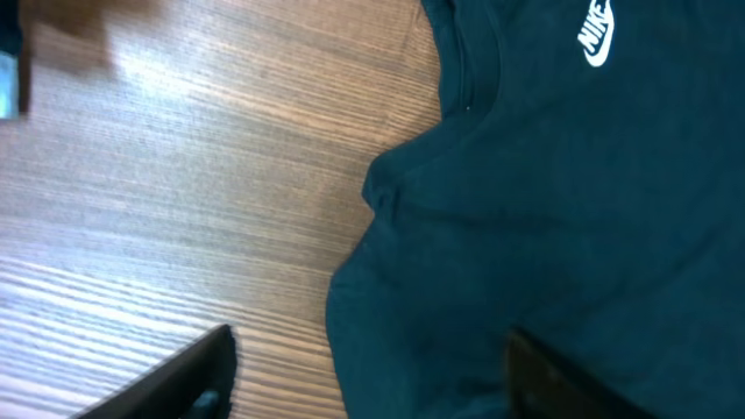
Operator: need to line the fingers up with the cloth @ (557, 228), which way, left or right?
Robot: I'm going with right.
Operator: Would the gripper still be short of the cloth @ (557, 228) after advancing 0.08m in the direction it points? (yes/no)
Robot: yes
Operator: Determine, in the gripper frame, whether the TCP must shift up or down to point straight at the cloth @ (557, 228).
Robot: Move the gripper down.
